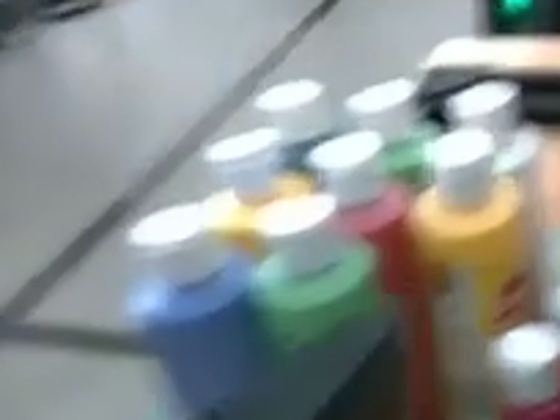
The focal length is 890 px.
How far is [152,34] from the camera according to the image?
11.826ft

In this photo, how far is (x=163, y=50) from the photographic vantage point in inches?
135.40

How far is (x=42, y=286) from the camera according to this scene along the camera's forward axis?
2.273m

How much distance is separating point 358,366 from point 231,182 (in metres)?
0.336

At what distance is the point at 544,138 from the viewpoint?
2.267 ft

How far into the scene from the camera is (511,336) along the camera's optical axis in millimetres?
364

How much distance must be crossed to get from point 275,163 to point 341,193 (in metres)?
0.042

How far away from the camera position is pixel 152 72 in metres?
3.278

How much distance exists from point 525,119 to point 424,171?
32.1 centimetres

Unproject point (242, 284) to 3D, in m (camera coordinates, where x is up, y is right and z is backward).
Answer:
(-0.030, -0.013, -0.379)

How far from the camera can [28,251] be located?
2.428 m

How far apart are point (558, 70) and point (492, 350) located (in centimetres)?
42.8

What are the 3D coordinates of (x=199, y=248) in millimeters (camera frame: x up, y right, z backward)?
(-15, -30, -374)

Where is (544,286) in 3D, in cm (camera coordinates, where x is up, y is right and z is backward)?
(-3.7, 12.5, -41.0)

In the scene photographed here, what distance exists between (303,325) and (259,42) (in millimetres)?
3041

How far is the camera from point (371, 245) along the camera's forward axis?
1.290 ft

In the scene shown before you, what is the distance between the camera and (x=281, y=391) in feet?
0.273
